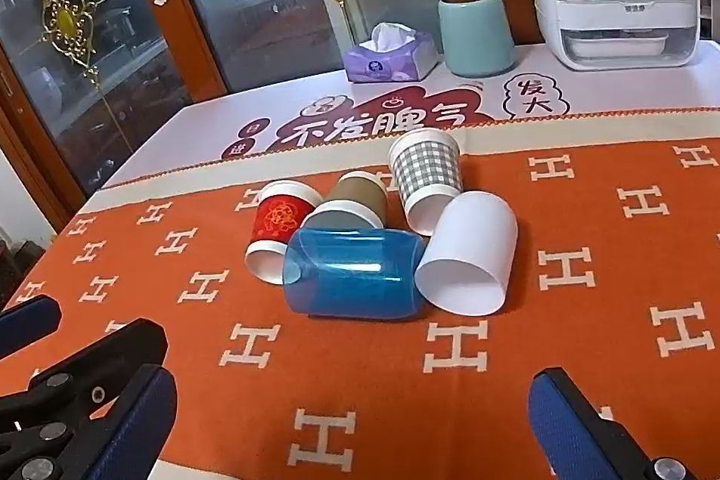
(1) If this picture were rotated 180 degrees, would the red paper cup seen at (287,202) end up to the left or right of the white cup seen at (464,270)?
Solution: right
(2) In a horizontally flipped copy of this photo, which side would the white cup seen at (464,270) be on compared with the blue plastic cup seen at (333,274), left or right?
Solution: left
